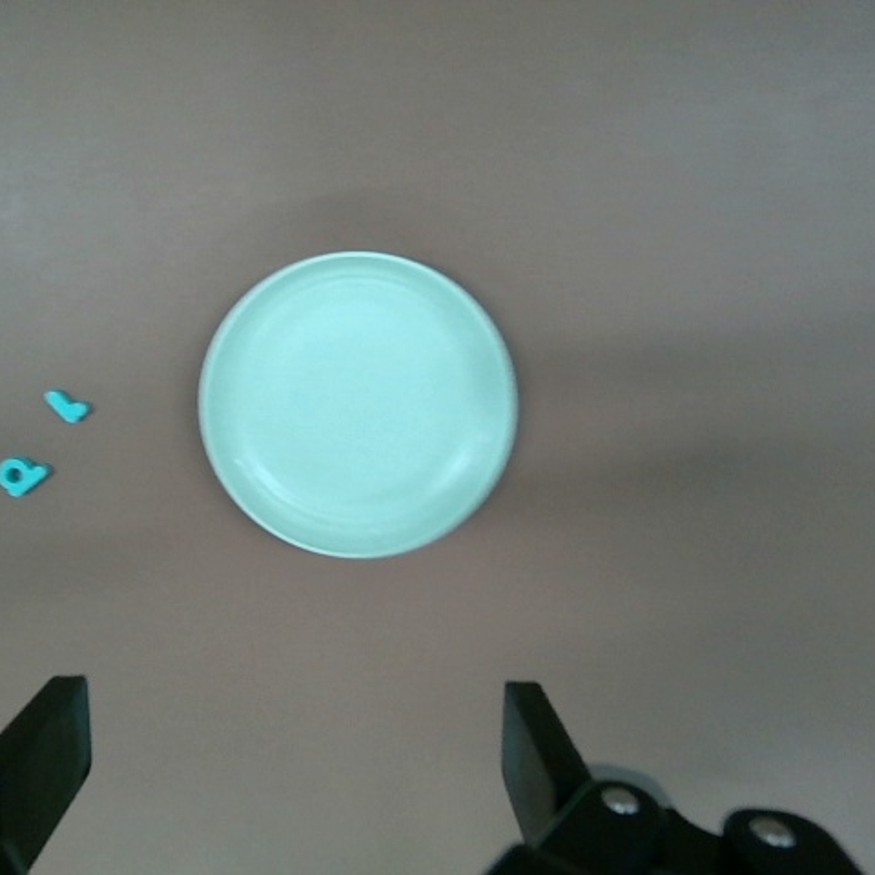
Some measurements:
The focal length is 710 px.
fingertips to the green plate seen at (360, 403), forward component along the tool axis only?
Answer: Approximately 31.4 cm.
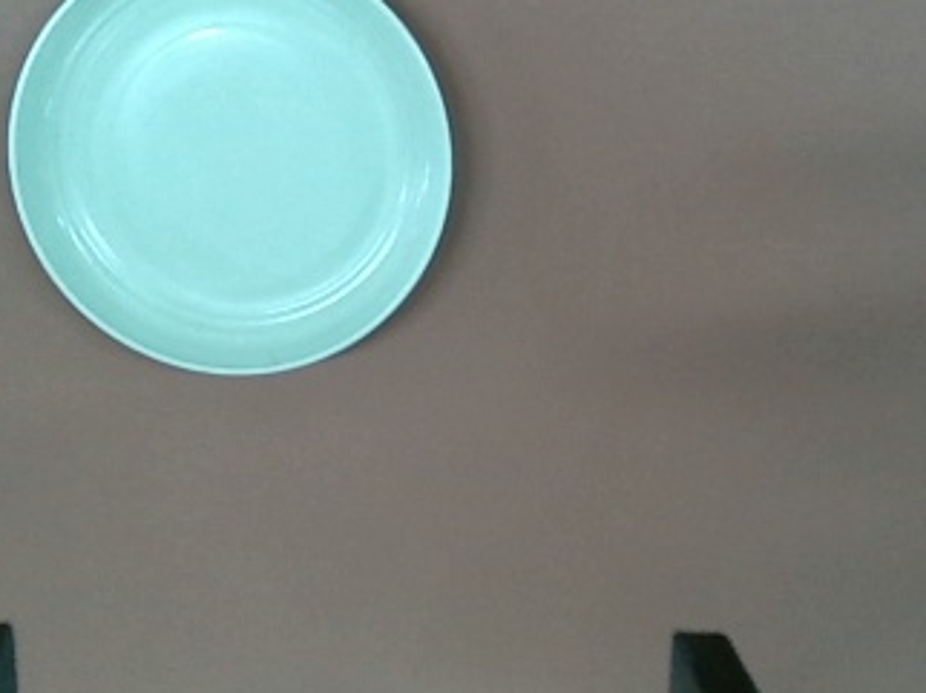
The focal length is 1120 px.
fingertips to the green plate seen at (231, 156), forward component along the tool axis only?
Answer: Approximately 36.6 cm.
